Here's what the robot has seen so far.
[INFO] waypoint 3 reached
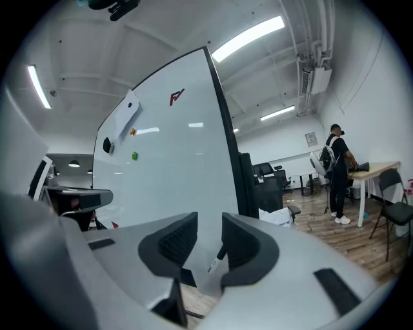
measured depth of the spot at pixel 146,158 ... 0.30 metres
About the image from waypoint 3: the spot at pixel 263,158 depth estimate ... 4.26 metres
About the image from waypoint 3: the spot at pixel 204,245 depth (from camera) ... 0.20 metres
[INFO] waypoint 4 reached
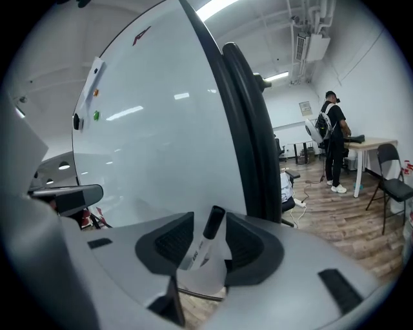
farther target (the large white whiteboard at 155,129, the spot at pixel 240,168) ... the large white whiteboard at 155,129
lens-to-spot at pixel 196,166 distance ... 0.12 metres
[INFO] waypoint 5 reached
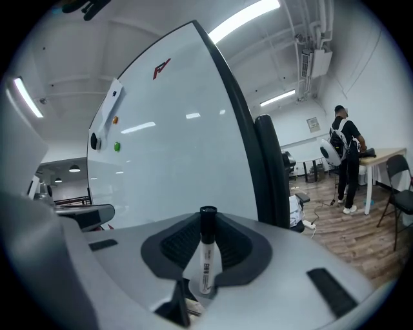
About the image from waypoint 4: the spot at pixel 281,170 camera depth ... 2.87 metres
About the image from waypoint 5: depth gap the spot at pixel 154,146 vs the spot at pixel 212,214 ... 0.08 metres
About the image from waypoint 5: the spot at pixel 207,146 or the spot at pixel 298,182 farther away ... the spot at pixel 298,182
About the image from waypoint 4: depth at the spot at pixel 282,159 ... 3.79 metres
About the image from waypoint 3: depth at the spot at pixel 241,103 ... 3.16 metres
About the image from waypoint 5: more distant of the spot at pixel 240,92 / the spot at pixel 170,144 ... the spot at pixel 170,144
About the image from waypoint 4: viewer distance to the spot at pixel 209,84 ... 0.10 metres
